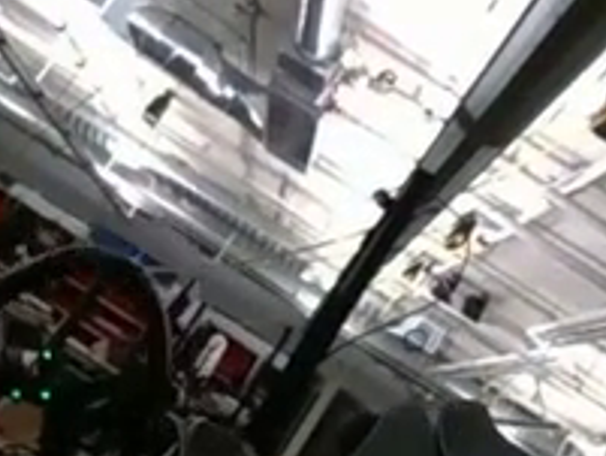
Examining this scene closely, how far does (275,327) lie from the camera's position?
507.7cm

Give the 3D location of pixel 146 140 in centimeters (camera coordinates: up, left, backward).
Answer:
(43.5, 79.0, -504.2)

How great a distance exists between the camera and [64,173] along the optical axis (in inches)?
200.79

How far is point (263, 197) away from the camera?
5.04 meters

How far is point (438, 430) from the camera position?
0.10 meters

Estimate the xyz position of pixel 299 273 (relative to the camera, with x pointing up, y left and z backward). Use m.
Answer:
(-0.241, 0.011, -5.051)

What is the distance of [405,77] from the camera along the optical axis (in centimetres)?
408.8

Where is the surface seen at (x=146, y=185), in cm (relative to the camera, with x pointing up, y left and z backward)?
(20.8, 80.3, -510.7)

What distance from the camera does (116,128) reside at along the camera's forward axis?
506.7 cm

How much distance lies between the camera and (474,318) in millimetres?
4924

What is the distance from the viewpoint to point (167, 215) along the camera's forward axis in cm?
509.9

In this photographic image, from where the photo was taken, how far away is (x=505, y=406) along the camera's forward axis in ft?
16.58
